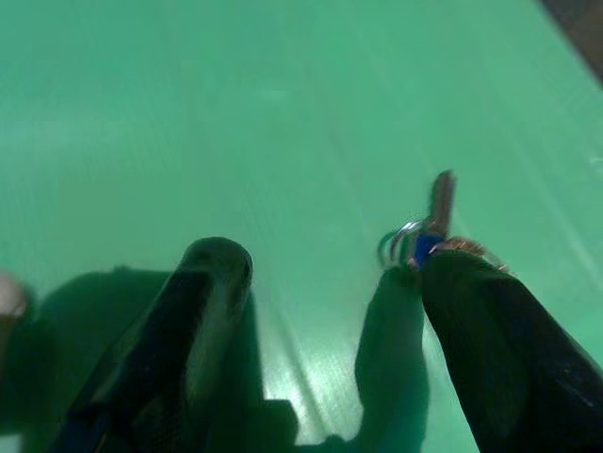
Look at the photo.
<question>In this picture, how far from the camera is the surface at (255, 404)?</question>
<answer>Somewhere near 10.1 centimeters.</answer>
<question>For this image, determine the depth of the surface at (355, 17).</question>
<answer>Roughly 17.3 centimeters.</answer>
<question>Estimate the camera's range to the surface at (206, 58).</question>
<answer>I'd say 13.8 centimeters.</answer>
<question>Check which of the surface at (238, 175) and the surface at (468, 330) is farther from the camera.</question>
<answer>Farther: the surface at (238, 175)</answer>
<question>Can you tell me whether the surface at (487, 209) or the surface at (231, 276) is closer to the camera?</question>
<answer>The surface at (231, 276) is closer to the camera.</answer>
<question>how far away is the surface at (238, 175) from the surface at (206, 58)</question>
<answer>Just about 4.9 centimeters.</answer>
